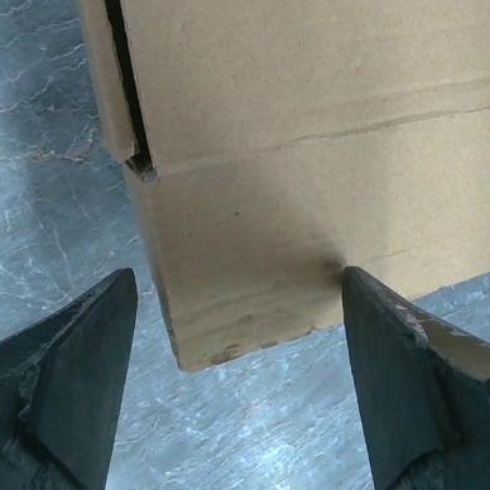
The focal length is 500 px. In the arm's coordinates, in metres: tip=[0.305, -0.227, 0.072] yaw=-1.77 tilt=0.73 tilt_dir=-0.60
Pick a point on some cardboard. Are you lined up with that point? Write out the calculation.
Cardboard: pixel (393, 95)
Going straight down, the gripper lands at: (232, 278)
Offset right in the picture ≈ 0.042 m
Offset up in the picture ≈ 0.053 m
Picture right, in the arm's axes = (cos(yaw), sin(yaw)) = (cos(-1.77), sin(-1.77)) = (-0.198, -0.980)
Picture up, in the arm's axes = (-sin(yaw), cos(yaw)) = (0.980, -0.198)
Move = offset right * picture right + offset up * picture up = 0.042 * (-0.198, -0.980) + 0.053 * (0.980, -0.198) = (0.044, -0.052) m
Goal = tip + move = (0.305, -0.227) + (0.044, -0.052) = (0.349, -0.279) m
Length of the move = sqrt(0.044^2 + (-0.052)^2) = 0.068 m
Lined up (within 0.02 m)? 0.068 >= 0.02, so no
